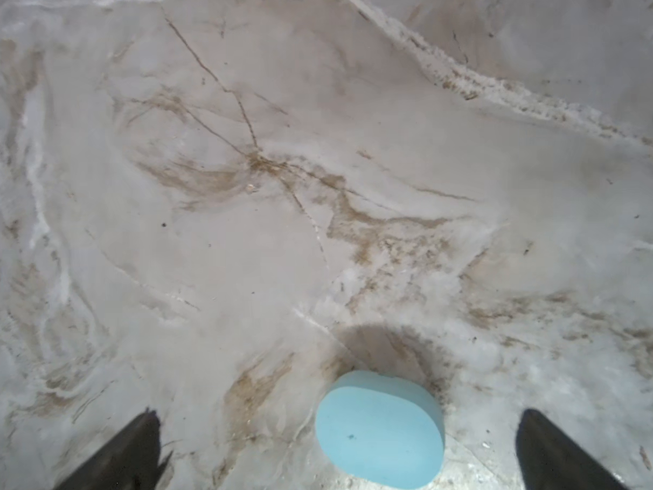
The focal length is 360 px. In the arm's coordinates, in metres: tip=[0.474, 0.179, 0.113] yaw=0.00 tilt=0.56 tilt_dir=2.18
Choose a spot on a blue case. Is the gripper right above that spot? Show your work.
Blue case: pixel (381, 431)
Spot straight below the gripper: (402, 331)
Offset right in the picture ≈ -0.005 m
Offset up in the picture ≈ -0.037 m
Picture right, in the arm's axes = (cos(yaw), sin(yaw)) = (cos(0.00), sin(0.00)) = (1.000, 0.000)
Picture up, in the arm's axes = (-sin(yaw), cos(yaw)) = (0.000, 1.000)
Move = offset right × picture right + offset up × picture up = -0.005 × (1.000, 0.000) + (-0.037) × (0.000, 1.000) = (-0.005, -0.037) m
Target = tip + move = (0.474, 0.179) + (-0.005, -0.037) = (0.469, 0.142) m
Length of the move = √((-0.005)² + (-0.037)²) = 0.037 m
Lined up (within 0.02 m)? 0.037 ≥ 0.02, so no
